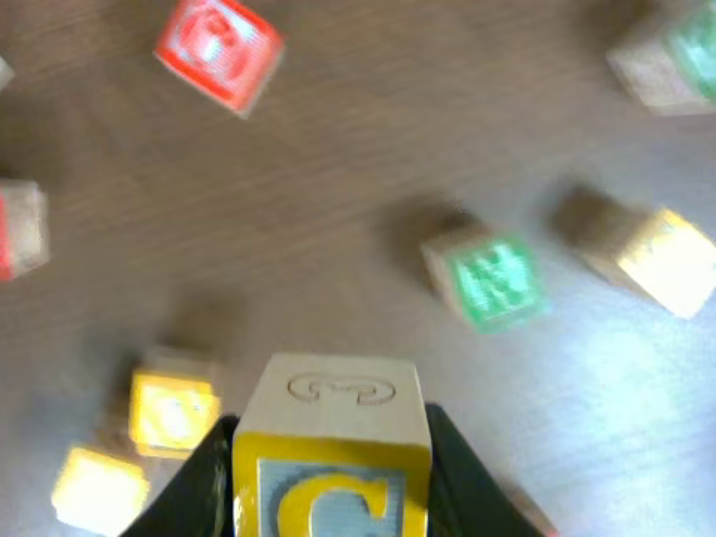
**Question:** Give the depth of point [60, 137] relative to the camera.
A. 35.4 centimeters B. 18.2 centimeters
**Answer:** B

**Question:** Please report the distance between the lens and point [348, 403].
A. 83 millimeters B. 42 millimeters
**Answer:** A

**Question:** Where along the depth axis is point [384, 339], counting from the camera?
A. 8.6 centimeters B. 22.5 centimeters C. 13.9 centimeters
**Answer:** B

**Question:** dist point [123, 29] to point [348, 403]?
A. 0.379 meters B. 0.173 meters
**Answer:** B

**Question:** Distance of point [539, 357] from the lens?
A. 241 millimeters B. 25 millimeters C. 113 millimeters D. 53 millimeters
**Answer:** A

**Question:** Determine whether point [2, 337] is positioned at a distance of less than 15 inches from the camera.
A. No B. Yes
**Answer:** B

